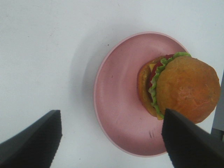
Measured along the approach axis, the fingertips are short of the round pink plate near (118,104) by 156 millimetres.
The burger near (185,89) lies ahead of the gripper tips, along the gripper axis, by 107 millimetres.
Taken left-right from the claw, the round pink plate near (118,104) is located 15 millimetres right.
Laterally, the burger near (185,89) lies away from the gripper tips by 99 millimetres right.
